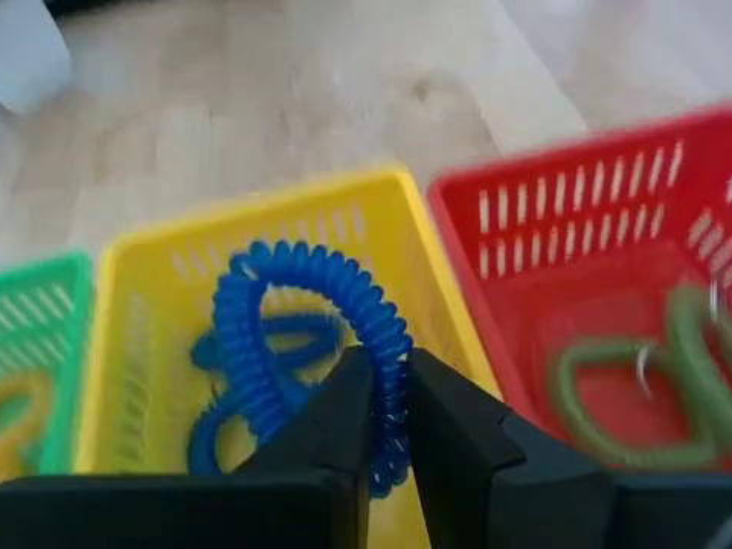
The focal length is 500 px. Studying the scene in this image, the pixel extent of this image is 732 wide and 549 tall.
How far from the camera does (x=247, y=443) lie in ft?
0.59

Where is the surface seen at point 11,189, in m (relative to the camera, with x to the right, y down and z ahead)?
(-0.219, -0.052, 0.291)

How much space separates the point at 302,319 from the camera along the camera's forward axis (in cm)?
20.1

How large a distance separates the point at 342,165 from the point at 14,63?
23.7 cm

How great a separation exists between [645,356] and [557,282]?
0.04m

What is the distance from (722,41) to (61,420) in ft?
1.18

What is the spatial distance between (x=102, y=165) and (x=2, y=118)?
0.12 metres

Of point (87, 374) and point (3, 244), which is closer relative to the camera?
point (87, 374)

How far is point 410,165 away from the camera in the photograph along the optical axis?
10.17 inches

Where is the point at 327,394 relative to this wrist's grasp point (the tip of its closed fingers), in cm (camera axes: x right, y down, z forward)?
(-1.0, 0.0, -2.9)

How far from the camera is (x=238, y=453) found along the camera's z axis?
17.8cm

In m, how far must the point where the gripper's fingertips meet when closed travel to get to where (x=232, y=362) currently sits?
0.04

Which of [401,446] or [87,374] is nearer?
[401,446]

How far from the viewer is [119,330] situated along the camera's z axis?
0.16 metres

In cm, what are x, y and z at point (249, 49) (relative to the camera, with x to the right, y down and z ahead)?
(-8.3, -15.9, 34.5)

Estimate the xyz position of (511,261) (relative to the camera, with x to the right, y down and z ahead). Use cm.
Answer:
(5.8, -0.5, 20.1)

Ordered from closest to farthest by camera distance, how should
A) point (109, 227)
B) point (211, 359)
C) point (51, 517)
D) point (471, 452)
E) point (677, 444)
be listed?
point (51, 517) → point (471, 452) → point (677, 444) → point (211, 359) → point (109, 227)

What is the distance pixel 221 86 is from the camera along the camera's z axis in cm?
32.3

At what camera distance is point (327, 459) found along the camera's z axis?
0.06m

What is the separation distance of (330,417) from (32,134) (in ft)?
1.16

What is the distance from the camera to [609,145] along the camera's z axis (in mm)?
173

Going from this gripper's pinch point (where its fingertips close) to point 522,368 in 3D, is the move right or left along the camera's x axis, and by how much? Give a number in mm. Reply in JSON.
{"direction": "right", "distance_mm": 54}

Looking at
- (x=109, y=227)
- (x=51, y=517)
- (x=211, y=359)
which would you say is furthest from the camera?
(x=109, y=227)

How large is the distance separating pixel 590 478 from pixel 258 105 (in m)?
0.30

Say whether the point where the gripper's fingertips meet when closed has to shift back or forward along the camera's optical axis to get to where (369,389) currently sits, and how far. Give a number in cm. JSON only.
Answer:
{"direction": "back", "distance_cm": 2.5}

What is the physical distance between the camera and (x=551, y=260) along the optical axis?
0.20 m

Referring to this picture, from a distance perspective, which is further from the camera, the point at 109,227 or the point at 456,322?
the point at 109,227
